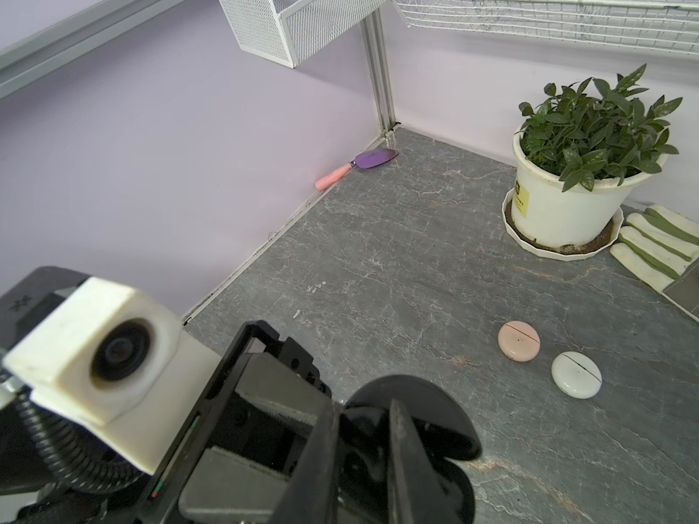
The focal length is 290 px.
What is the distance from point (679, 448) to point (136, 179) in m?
0.757

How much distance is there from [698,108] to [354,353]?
548 mm

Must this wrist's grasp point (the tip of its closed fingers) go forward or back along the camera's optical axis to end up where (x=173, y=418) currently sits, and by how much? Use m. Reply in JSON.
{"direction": "forward", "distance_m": 0.042}

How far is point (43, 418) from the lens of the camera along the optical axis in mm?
118

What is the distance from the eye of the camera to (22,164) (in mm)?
380

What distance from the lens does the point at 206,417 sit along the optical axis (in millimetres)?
138

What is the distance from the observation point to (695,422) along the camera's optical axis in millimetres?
307

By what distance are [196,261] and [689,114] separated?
31.22 inches

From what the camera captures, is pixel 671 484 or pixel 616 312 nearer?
pixel 671 484

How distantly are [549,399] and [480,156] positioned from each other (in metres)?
0.440

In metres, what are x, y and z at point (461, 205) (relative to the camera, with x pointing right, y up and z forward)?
(0.212, 0.100, 0.545)

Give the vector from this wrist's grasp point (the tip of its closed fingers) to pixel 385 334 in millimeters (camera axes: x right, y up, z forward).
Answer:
(54, -56, 360)

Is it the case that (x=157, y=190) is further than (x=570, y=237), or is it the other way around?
(x=157, y=190)

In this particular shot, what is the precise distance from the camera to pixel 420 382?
107 mm

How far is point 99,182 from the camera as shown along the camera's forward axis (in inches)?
17.17

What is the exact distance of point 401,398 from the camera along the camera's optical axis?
103mm

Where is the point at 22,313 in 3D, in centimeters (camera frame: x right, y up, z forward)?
(-9.8, -1.4, 9.3)

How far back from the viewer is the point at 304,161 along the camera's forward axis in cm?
65.5

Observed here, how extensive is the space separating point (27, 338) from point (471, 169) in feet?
2.082

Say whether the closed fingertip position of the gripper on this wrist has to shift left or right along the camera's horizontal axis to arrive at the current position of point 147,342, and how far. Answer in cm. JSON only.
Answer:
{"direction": "left", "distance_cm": 7.4}

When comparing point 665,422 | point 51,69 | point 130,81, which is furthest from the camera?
point 130,81

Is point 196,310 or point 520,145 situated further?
point 196,310

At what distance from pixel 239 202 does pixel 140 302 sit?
527mm

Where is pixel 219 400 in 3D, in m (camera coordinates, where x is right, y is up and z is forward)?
(-0.060, -0.060, 0.141)

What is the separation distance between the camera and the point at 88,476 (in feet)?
0.416

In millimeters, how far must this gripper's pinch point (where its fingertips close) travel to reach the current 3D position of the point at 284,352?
89

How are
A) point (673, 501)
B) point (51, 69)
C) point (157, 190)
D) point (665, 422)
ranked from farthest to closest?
point (157, 190), point (51, 69), point (665, 422), point (673, 501)
